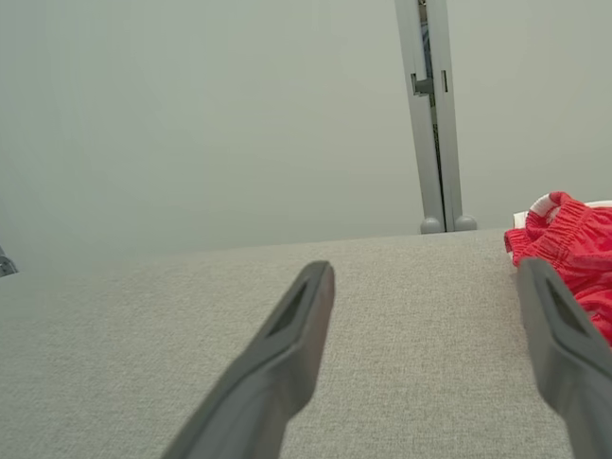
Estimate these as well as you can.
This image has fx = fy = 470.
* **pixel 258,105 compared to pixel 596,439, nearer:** pixel 596,439
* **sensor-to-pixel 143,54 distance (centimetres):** 89.3
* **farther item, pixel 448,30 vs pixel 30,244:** pixel 30,244
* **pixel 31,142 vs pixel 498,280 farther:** pixel 31,142
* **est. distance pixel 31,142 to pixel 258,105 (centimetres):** 48.7
